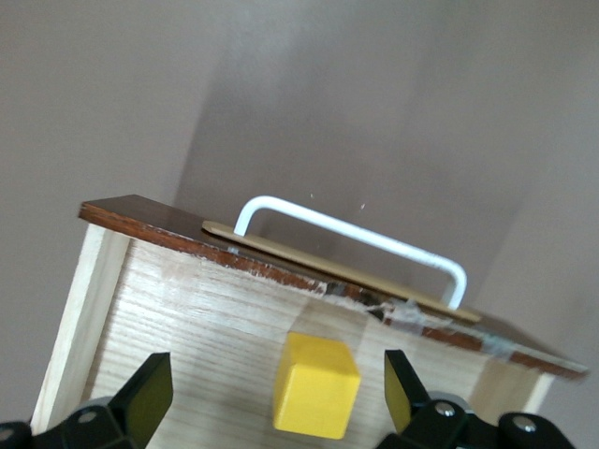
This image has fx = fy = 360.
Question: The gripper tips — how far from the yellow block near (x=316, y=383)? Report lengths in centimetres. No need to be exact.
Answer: Around 9 cm to the yellow block near (x=316, y=383).

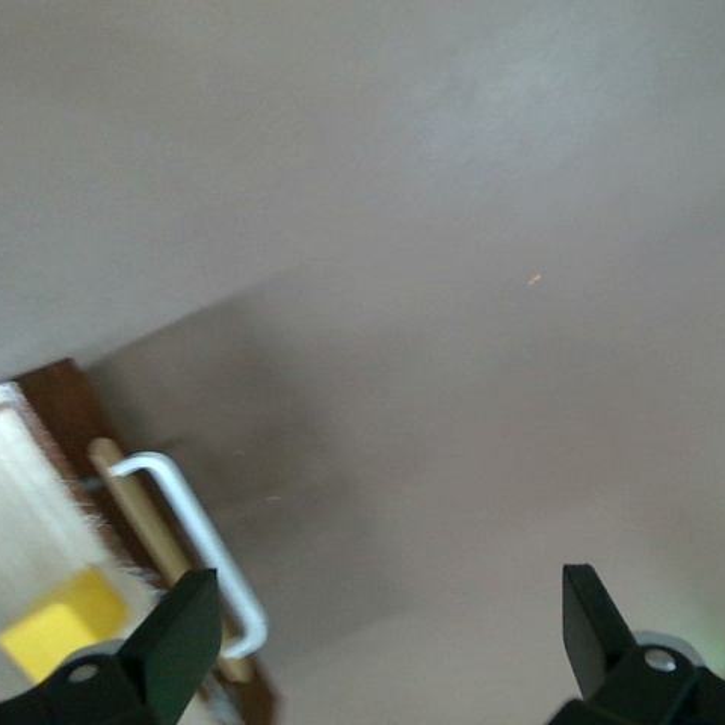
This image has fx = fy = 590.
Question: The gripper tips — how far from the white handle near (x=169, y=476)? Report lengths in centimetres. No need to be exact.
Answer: Around 28 cm to the white handle near (x=169, y=476).

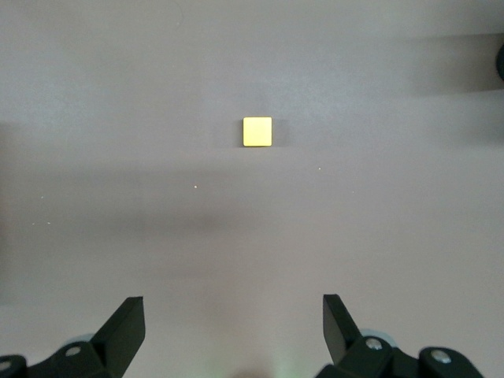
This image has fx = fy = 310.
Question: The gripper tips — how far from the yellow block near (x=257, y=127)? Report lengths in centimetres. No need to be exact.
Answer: Around 41 cm to the yellow block near (x=257, y=127).

